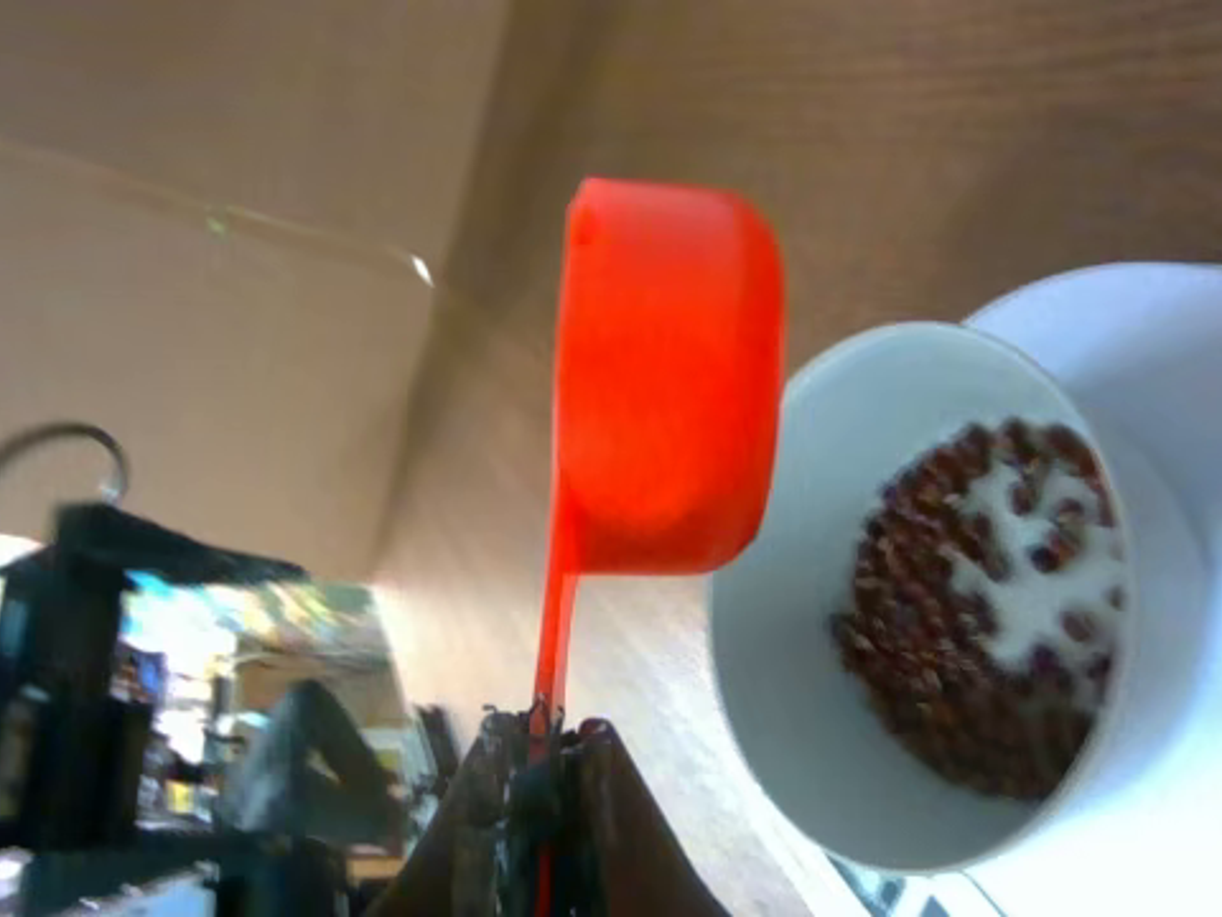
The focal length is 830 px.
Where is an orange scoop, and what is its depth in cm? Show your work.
Pixel: (668, 370)
Edges: (555, 456), (768, 470)
Span in the image = √((768 - 555)² + (470 - 456)²) = 213 px
Actual span ≈ 2.6 cm
Distance = focal length × actual span / span in the image = 830 × 2.6 / 213 = 10.1 cm
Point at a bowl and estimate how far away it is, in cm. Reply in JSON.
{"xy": [912, 380], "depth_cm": 20.9}
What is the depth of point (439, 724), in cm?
69.4
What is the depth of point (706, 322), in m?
0.100
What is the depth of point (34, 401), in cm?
86.4
